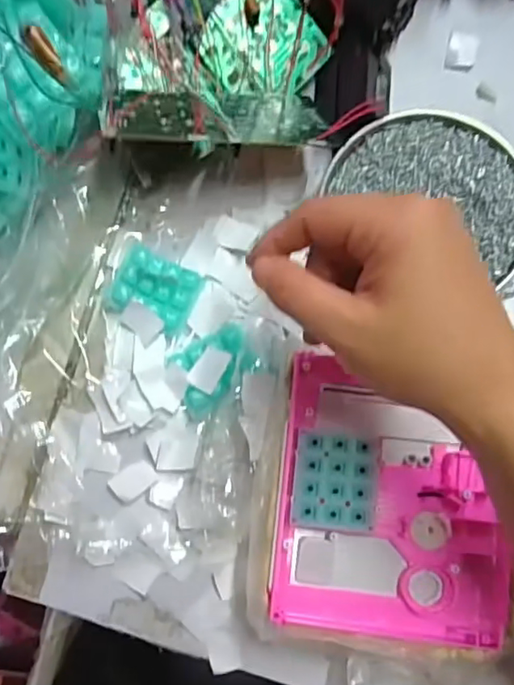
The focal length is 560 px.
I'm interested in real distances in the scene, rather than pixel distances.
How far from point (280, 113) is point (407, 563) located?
0.296 metres

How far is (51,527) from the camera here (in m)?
0.344

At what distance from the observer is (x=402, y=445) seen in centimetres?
35.1

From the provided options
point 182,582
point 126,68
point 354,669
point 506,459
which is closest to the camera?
point 506,459

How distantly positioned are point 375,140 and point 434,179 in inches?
1.86

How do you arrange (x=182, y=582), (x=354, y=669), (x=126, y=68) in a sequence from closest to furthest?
(x=354, y=669) → (x=182, y=582) → (x=126, y=68)

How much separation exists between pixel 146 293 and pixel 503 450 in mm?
247

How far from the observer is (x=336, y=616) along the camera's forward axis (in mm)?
314

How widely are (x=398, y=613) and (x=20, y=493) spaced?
25.1cm

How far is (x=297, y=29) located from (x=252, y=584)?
1.195ft

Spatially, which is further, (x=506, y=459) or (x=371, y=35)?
(x=371, y=35)

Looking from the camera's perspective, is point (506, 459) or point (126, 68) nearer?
point (506, 459)

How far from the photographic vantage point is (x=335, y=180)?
415 mm

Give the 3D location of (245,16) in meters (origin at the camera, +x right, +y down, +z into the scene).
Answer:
(-0.011, -0.208, 0.414)

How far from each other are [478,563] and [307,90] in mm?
342

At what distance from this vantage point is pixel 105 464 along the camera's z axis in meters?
0.363

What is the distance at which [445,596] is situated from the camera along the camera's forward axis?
1.065 feet

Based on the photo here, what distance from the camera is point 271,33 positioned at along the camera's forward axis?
42.1cm

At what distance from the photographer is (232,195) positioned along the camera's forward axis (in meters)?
0.423

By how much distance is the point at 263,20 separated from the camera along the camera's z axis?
16.43 inches

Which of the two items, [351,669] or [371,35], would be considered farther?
[371,35]

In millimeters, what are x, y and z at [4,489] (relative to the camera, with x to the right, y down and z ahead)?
(-168, 97, 343)

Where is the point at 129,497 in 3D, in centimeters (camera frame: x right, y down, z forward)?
(-8.5, 10.4, 35.4)
